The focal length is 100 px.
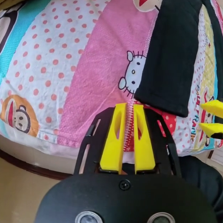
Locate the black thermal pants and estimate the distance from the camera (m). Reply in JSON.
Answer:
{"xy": [174, 47], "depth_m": 0.371}

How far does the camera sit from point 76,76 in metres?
0.30

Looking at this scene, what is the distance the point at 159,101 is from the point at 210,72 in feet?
2.11

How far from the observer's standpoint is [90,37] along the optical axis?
28.7 centimetres

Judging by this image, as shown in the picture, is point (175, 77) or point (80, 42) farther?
point (175, 77)

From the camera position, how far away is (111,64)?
0.33m

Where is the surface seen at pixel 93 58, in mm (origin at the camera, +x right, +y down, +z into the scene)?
(-65, -175, 306)

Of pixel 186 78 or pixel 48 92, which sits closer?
pixel 48 92

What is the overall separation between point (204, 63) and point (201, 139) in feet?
1.84

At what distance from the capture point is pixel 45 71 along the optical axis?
262 mm

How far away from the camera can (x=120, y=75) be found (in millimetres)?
348

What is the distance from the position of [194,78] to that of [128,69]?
438 mm

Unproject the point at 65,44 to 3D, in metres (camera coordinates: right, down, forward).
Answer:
(-0.159, -0.212, 0.269)

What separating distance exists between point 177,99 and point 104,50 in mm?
381

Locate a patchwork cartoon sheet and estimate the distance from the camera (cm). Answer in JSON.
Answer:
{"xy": [75, 51], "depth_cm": 28.3}

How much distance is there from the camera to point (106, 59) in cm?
31.9

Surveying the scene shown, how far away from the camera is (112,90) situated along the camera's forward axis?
1.123 feet

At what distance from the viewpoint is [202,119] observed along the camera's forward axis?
19.57 inches
